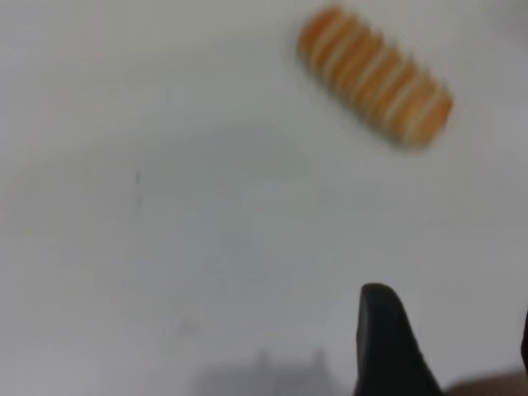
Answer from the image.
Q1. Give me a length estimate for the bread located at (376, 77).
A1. 5.3 in

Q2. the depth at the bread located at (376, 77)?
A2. 15.5 in

